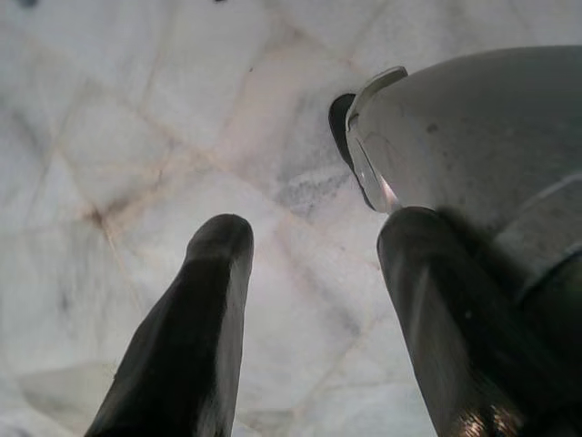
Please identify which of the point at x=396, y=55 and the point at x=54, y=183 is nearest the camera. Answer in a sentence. The nearer one is the point at x=396, y=55.
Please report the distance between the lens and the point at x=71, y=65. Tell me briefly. Roughly 56.8 centimetres from the viewpoint.
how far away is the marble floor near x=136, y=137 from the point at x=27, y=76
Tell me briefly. Just about 19.8 centimetres.
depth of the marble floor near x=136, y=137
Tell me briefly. 59.1 centimetres from the camera.
